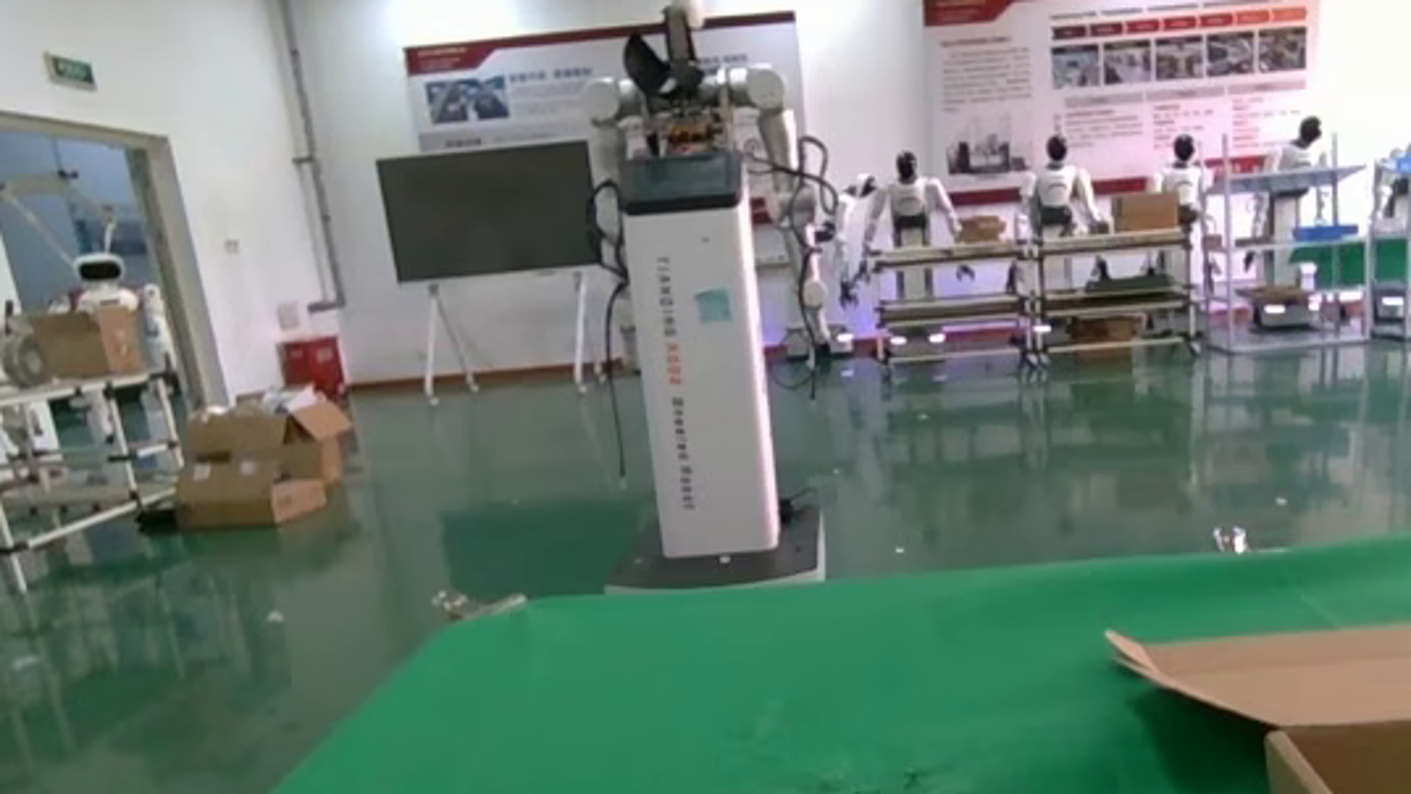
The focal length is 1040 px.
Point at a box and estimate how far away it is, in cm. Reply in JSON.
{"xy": [98, 340], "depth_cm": 445.8}
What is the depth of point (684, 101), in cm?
267.8
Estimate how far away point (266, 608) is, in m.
3.405
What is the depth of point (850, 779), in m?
0.592
